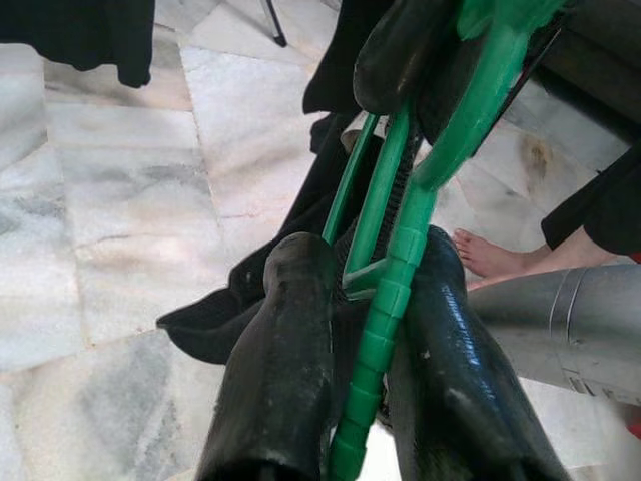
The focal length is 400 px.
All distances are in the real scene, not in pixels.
Give an estimate of the distance between the point at (274, 258) and the point at (34, 181).
Approximately 900 mm
Estimate the distance between the camera and the point at (324, 293).
Approximately 71 mm
From where this photo was taken, how far away is the point at (5, 131)?
Approximately 816 mm
Distance of the point at (274, 258) from the lens?
Approximately 92 mm
Out of the point at (34, 181) and the point at (531, 214), which is closer in?
The point at (34, 181)
How far away does the point at (256, 127) sit from the point where this was shot?
Approximately 966 mm
Give me the range from the camera to the point at (140, 112).
Approximately 904 mm
